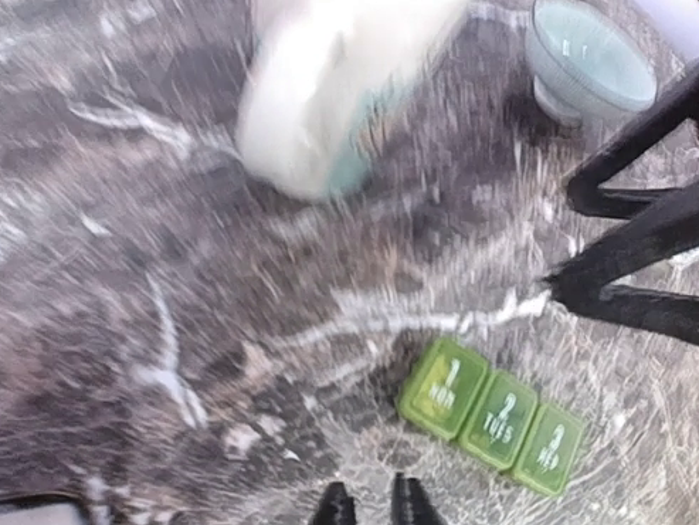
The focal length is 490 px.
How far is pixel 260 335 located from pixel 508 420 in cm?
11.7

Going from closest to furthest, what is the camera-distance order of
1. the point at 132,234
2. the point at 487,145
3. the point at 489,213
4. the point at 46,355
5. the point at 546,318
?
1. the point at 46,355
2. the point at 132,234
3. the point at 546,318
4. the point at 489,213
5. the point at 487,145

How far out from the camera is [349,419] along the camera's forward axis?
0.209m

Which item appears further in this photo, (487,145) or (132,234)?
(487,145)

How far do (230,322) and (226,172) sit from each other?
0.082 metres

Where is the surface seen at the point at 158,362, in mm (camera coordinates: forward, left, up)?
(200, 84, -44)

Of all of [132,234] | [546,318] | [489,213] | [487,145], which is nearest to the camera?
[132,234]

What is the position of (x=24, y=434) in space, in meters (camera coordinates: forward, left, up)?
(0.170, 0.140, -0.076)

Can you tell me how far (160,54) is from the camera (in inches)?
10.81

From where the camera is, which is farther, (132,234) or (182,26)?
(182,26)

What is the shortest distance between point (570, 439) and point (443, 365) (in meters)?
0.074

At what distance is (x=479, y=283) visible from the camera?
25.5 cm

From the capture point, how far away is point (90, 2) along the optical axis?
283 mm

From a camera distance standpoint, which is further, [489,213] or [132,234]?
[489,213]

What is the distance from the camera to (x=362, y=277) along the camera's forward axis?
241 millimetres

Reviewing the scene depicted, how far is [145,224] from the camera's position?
225mm

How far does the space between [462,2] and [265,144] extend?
85 mm

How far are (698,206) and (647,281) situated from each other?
227 millimetres

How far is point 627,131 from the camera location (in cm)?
15.6

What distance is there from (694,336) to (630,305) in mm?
22

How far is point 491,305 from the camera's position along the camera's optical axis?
251 millimetres

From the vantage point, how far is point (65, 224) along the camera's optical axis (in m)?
0.215

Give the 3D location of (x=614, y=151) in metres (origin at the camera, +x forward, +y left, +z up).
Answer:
(0.161, -0.099, 0.041)
